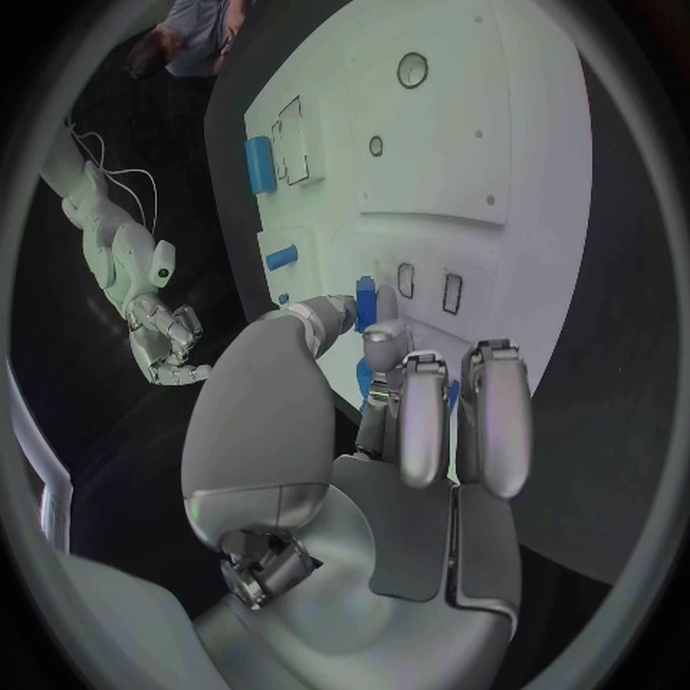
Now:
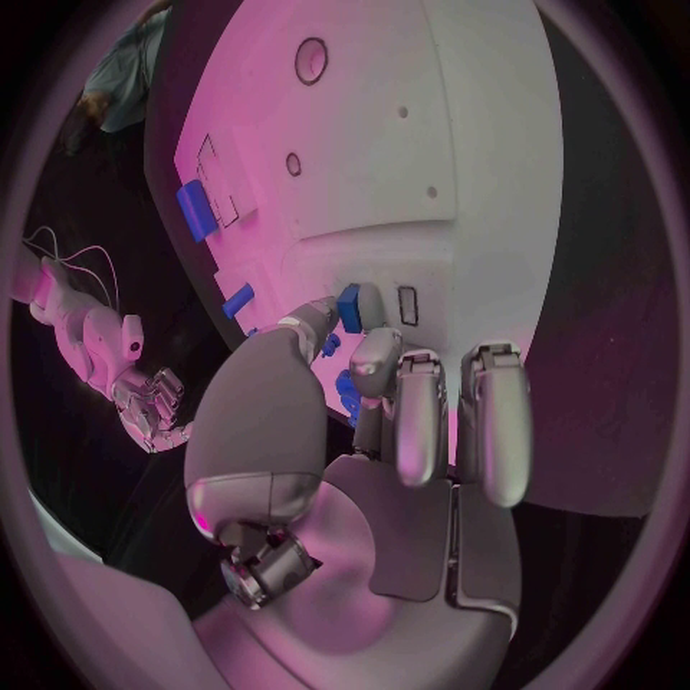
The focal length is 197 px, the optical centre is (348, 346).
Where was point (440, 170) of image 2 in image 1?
[499, 184]
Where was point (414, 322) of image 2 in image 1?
[454, 311]
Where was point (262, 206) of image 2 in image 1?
[329, 177]
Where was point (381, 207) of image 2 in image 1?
[447, 201]
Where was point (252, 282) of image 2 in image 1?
[299, 245]
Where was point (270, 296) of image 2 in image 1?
[314, 264]
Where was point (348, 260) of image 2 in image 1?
[406, 241]
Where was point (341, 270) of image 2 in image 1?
[397, 249]
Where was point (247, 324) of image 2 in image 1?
[279, 289]
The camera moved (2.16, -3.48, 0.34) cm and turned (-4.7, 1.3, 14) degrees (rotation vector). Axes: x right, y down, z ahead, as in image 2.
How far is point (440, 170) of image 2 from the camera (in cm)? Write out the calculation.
Same point in image 1: (499, 184)
Lens distortion: too large to triangulate
Estimated depth: about 6.7 cm
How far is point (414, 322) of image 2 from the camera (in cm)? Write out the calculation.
Same point in image 1: (454, 311)
Lens distortion: too large to triangulate
Estimated depth: about 12.0 cm
